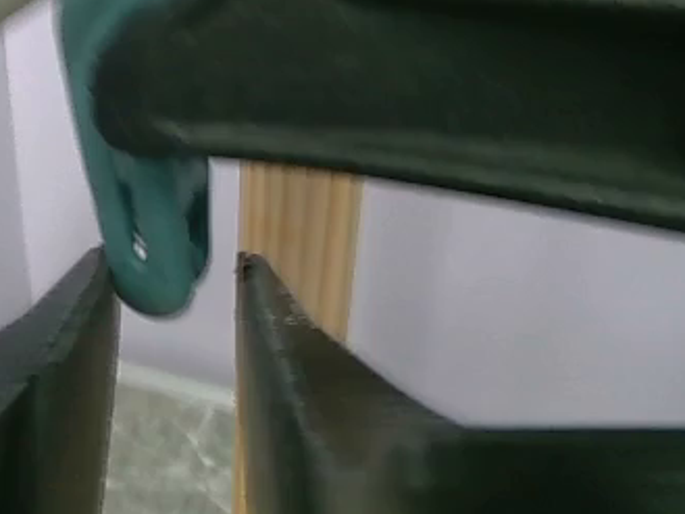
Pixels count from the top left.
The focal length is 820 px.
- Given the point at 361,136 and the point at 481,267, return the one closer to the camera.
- The point at 361,136
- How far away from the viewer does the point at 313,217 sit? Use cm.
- 32.1 cm
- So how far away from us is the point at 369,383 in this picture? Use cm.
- 9.1 cm
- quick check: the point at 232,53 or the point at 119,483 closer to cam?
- The point at 232,53
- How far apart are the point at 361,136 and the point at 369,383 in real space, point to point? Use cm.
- 3.0 cm
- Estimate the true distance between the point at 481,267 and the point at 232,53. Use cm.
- 58.7 cm
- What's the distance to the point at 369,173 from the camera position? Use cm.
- 10.0 cm
